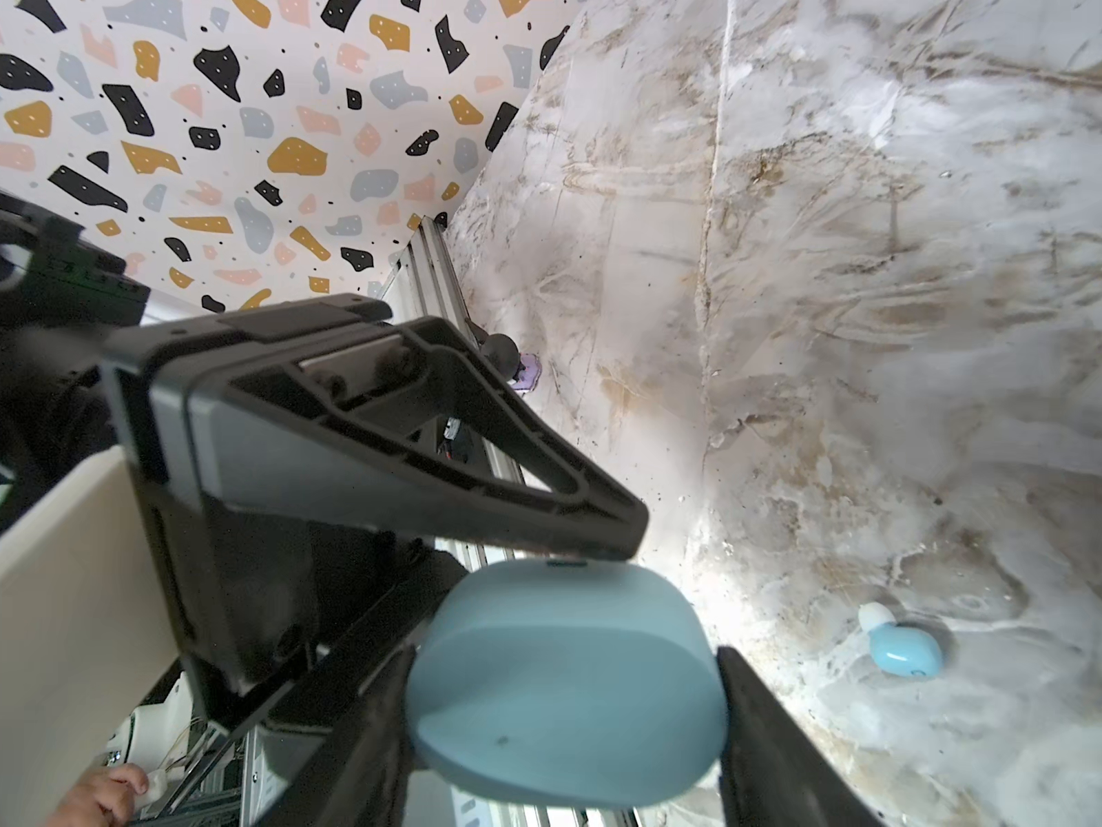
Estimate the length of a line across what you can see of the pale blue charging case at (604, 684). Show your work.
True size ≈ 5.5 cm
Opposite edges: (409, 677), (723, 689)
Size in the image = √((723 - 409)² + (689 - 677)²) = 314 px
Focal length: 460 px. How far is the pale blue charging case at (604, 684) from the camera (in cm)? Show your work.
Depth = focal length · true size / size in the image = 460 · 5.5 / 314 = 8.1 cm
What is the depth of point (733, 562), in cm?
22.7
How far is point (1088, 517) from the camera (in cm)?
15.0
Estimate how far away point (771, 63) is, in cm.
28.3
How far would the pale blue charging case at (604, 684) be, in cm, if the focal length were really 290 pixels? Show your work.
Depth = focal length · true size / size in the image = 290 · 5.5 / 314 = 5.1 cm
